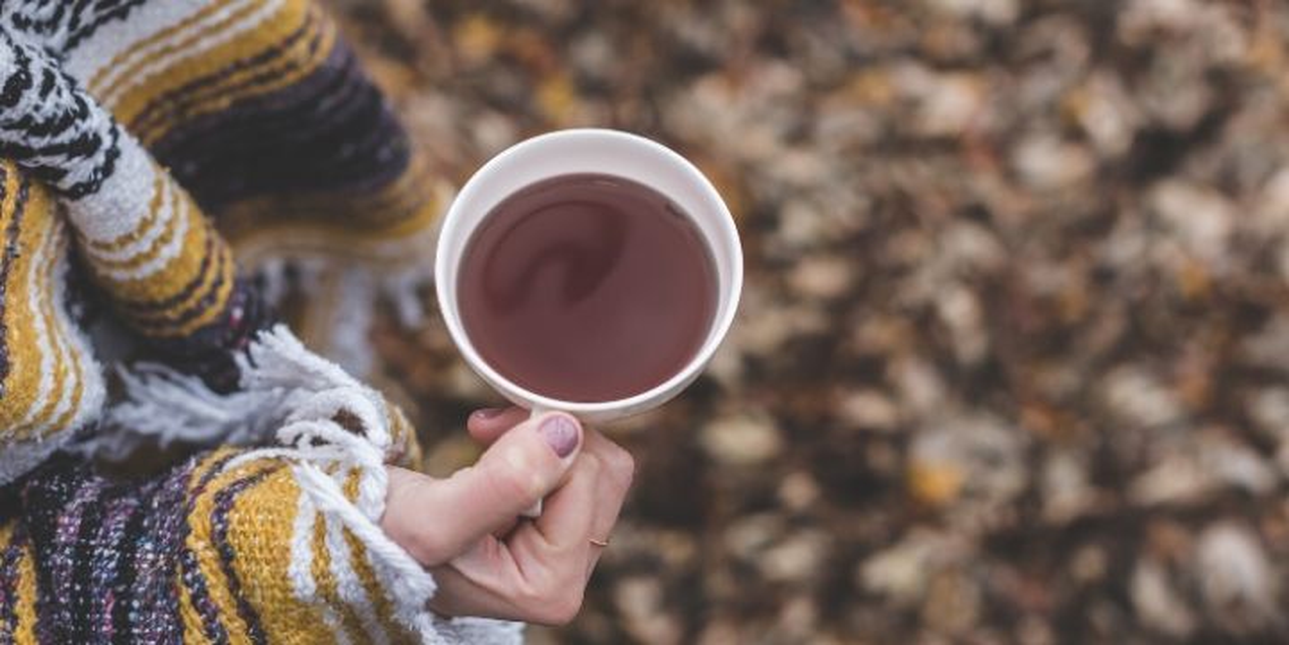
the white ceramic mug at (600,162) depth:
22 in
viewer distance to the mug rim at (614,404):
20 in
depth gap the surface at (1055,479) vs the surface at (183,154):
7 in
range to the surface at (262,205):
27 in
